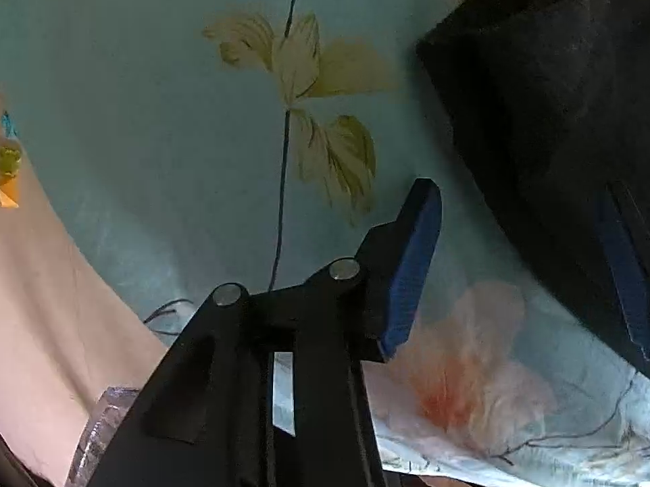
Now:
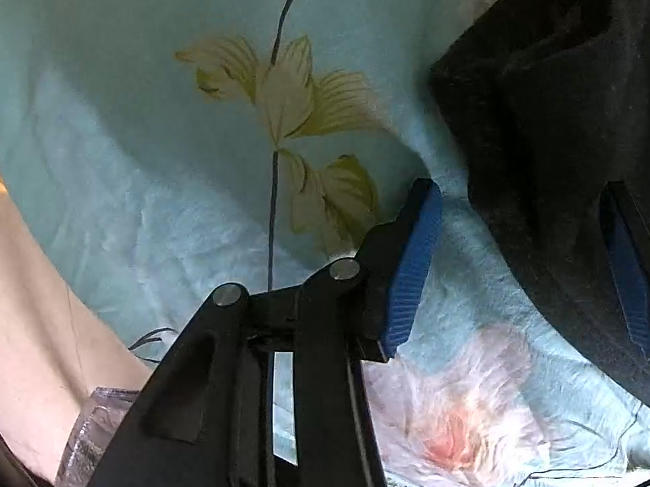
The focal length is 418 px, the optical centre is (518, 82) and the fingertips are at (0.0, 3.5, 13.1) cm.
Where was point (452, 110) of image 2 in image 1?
[439, 76]
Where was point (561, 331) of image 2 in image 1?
[553, 292]
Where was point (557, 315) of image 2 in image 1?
[549, 275]
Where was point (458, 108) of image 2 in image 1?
[444, 74]
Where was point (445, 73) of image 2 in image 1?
[432, 41]
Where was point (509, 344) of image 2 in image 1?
[501, 300]
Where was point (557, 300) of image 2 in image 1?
[547, 260]
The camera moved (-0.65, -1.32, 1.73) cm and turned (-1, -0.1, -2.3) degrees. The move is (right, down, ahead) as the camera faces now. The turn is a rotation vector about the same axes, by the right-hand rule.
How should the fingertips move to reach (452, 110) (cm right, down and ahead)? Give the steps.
Match in image 1: (439, 76)
Lens distortion: small
Corrected for the turn = (439, 76) rotated by (1, 0.1, 2.3) degrees = (440, 66)
Parallax in y = 66 - 110 = -44 px
Pixels from centre = 66 - 82 = -16 px
Depth = (focal length * move down - pixels from centre * move ahead) / parallax = (418 * (-1.32) - (-16) * 1.73) / (-44) = (-551.76 - (-27.68)) / (-44) = -524.08 / (-44) = 11.9 cm
Right of the camera = (x - centre x) * depth / focal length = (452 - 518) * 11.9 / 418 = -1.9 cm
Down from the camera = (y - centre y) * depth / focal length = (110 - 82) * 11.9 / 418 = 0.8 cm
Offset = (right, down, depth) - fingertips = (-1.9, 0.8, 11.9) - (0.0, 3.5, 13.1) = (-1.9, -2.7, -1.2) cm
Would closing now pinch that exact spot? no
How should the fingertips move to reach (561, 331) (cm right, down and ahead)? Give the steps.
Match in image 1: (553, 292)
Lens distortion: too large to triangulate
Depth ~ 12.0 cm
Right of the camera ~ 1.4 cm
Down from the camera ~ 8.3 cm
Offset = (right, down, depth) - fingertips = (1.4, 8.3, 12.0) - (0.0, 3.5, 13.1) = (1.4, 4.8, -1.1) cm
Would closing now pinch that exact spot? no
